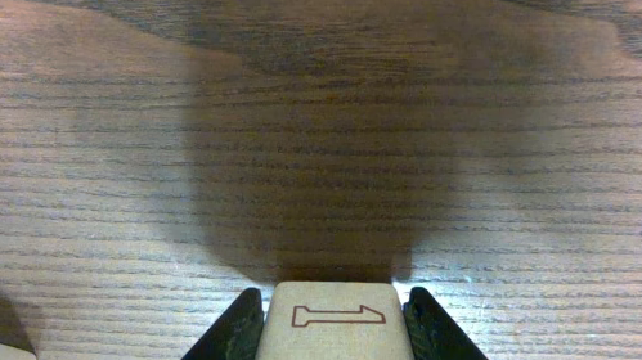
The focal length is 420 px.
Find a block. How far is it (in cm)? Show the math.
Pixel: (333, 352)
Edges: (260, 339), (408, 339)
Span in pixels = 408 − 260 = 148 px
Physical span ≈ 2.8 cm
Distance from the camera = focal length × physical span ÷ span in pixels = 420 × 2.8 ÷ 148 = 7.9 cm
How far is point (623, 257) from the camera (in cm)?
10.2
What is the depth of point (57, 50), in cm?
8.9
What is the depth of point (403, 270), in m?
0.103
